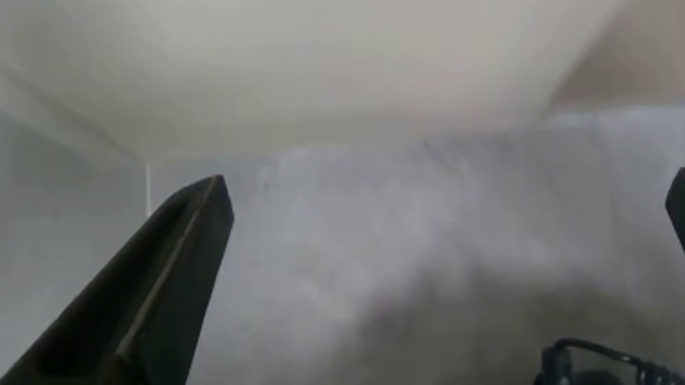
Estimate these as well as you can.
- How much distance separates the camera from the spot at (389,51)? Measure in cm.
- 37.3 centimeters
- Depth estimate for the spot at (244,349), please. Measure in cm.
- 67.6 centimeters
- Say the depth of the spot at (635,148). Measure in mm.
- 700 millimeters
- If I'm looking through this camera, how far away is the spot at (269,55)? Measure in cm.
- 36.6 centimeters
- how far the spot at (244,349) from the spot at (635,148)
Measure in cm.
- 52.4 centimeters
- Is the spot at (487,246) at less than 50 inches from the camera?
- yep
